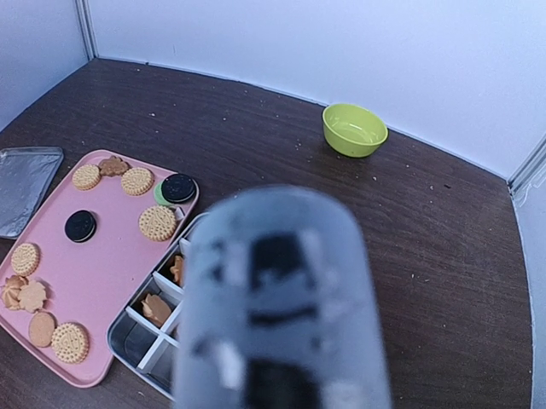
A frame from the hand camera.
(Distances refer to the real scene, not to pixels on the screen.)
direct distance point column 411, row 349–point column 345, row 120 = 38.7 centimeters
closer: point column 72, row 100 or point column 489, row 309 = point column 489, row 309
point column 345, row 120 depth value = 49.8 centimeters
point column 521, row 139 depth value = 45.9 centimeters
point column 112, row 179 camera distance = 38.5 centimeters
point column 377, row 280 depth (from camera) = 34.2 centimeters
point column 72, row 100–point column 377, row 280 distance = 69.0 centimeters
